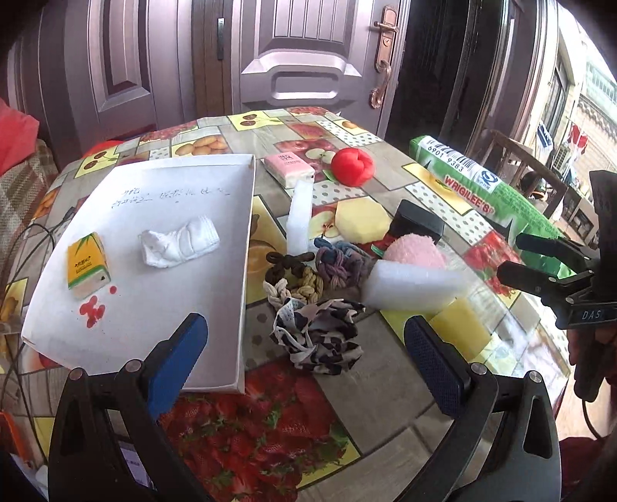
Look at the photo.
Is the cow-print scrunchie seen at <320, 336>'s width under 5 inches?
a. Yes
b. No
a. Yes
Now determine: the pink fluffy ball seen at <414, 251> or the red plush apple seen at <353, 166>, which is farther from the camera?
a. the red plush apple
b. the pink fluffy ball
a. the red plush apple
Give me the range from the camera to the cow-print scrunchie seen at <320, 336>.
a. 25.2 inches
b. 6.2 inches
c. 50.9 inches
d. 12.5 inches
b. 6.2 inches
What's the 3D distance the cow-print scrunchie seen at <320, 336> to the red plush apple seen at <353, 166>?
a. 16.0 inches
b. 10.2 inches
b. 10.2 inches
